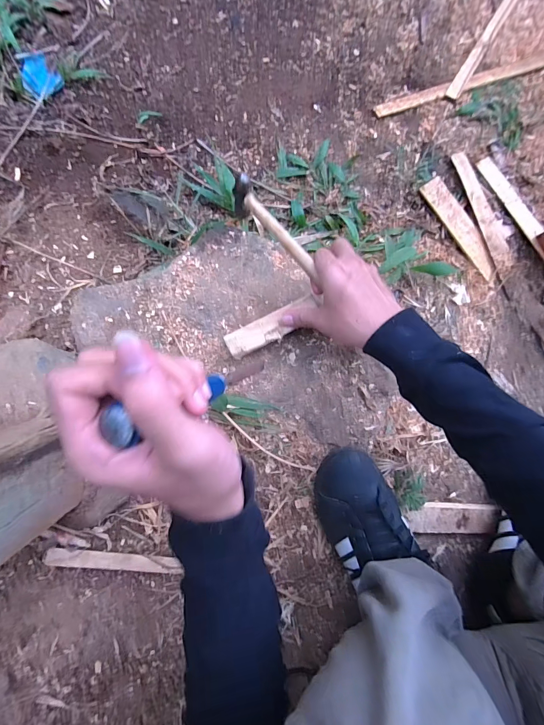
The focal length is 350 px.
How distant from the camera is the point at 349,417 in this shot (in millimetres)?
462

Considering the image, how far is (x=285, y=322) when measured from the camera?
0.401 m

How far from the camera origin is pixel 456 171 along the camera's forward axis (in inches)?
26.13

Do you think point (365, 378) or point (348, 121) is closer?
point (365, 378)

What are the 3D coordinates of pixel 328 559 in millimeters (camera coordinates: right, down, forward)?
(83, 286, 508)

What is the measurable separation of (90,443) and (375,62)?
0.930 m

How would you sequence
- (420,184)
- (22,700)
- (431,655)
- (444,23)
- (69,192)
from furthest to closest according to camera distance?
(444,23), (420,184), (69,192), (22,700), (431,655)

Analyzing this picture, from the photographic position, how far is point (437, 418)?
0.303 metres

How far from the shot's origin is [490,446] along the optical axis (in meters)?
0.279

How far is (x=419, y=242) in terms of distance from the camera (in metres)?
0.669

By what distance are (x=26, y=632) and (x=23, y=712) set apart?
87 mm

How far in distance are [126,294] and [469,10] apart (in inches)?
38.39

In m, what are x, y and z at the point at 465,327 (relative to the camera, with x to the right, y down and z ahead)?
(0.350, -0.063, 0.619)

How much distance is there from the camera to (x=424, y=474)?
526mm

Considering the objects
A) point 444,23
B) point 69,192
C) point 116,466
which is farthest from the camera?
point 444,23

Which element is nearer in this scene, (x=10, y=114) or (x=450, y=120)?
(x=10, y=114)

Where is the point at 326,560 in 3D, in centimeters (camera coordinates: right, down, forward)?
(8.0, 28.9, 50.8)

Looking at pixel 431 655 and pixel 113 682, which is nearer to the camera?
pixel 431 655

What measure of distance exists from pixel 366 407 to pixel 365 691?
31.0cm

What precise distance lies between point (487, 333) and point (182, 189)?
60.4 cm

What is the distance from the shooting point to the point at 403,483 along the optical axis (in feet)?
1.611

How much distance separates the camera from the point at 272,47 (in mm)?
700

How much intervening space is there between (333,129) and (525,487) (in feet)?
2.267
